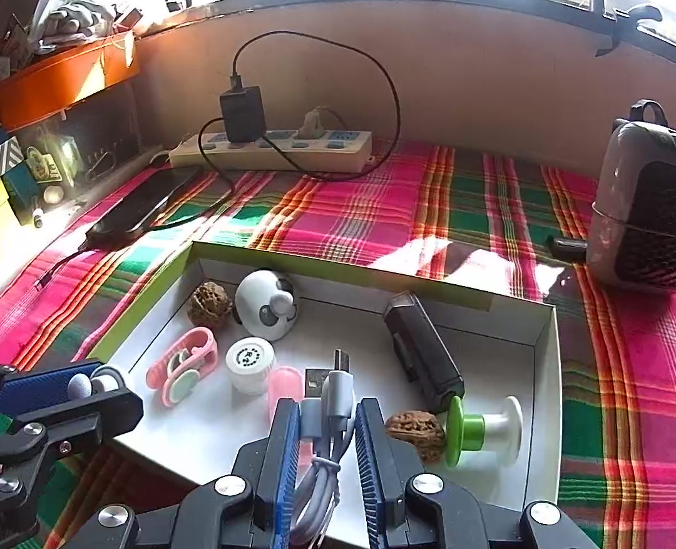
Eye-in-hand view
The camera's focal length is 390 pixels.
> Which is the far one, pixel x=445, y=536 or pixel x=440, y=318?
pixel x=440, y=318
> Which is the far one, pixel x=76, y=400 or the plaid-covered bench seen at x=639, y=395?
the plaid-covered bench seen at x=639, y=395
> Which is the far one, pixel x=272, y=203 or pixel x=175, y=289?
pixel x=272, y=203
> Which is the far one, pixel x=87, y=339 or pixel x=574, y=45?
pixel x=574, y=45
